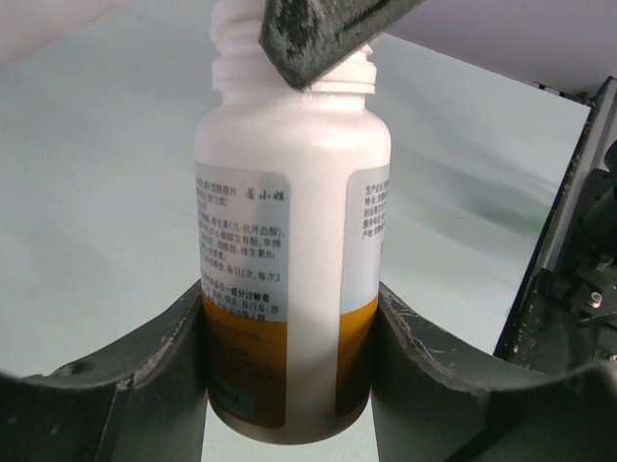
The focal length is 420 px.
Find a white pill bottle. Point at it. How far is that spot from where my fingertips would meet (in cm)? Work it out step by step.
Where the fingertips would meet: at (295, 290), depth: about 14.9 cm
White pill bottle: at (288, 197), depth: about 9.2 cm
Ahead = object depth - fingertip depth = 9.2 - 14.9 = -5.7 cm
Right of the fingertips: about -0.1 cm
Down from the fingertips: about -2.8 cm
Distance = sqrt(ahead^2 + right^2 + down^2) = sqrt((-5.7)^2 + (-0.1)^2 + (-2.8)^2) = 6.4 cm
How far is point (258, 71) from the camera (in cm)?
9.0
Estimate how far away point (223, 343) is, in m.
0.109
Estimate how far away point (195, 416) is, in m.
0.109
